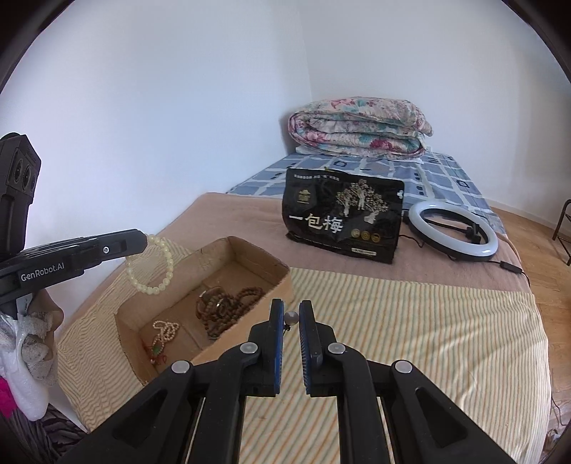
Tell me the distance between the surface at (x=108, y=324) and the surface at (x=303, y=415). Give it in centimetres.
40.3 centimetres
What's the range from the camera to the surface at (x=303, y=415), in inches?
7.7 inches
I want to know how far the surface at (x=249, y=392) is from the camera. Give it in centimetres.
6.5 centimetres
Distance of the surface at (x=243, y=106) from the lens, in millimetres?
783 millimetres
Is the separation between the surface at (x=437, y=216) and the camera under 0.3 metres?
No
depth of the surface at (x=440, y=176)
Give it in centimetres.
78.3 centimetres
